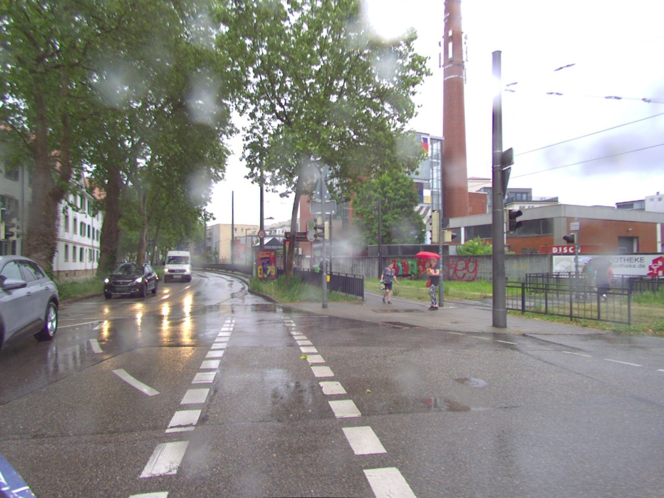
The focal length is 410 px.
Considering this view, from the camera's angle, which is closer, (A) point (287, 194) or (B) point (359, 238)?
(A) point (287, 194)

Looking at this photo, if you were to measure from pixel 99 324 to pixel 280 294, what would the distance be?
9299 mm

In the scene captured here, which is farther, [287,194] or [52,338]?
[287,194]

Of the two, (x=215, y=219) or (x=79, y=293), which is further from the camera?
(x=215, y=219)

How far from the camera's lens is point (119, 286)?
59.3 ft

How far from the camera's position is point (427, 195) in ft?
177

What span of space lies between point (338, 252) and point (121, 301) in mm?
46464

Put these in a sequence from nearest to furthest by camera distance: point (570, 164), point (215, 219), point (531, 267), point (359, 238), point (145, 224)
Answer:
point (570, 164) < point (531, 267) < point (145, 224) < point (215, 219) < point (359, 238)

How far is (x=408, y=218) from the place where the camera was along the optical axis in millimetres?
49306

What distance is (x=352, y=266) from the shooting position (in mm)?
37549

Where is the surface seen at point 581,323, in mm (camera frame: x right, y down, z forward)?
(6449, 1884, 11014)

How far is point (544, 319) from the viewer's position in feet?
38.9

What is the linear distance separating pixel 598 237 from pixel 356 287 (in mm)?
20468

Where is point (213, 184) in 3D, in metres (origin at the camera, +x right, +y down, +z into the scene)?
(-10.21, -5.47, 35.43)

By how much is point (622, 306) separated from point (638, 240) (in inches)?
811

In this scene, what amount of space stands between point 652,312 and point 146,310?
52.2 feet

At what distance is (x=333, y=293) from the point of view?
55.5 feet

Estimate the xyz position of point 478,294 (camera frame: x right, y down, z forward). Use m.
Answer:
(6.93, 2.11, 19.93)

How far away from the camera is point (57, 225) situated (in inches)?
654

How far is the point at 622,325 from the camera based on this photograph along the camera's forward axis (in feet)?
34.4

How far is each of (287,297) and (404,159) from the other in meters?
7.54

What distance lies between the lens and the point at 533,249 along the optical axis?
26.4 metres

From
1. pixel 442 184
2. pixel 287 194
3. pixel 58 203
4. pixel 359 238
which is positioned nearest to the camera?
pixel 58 203
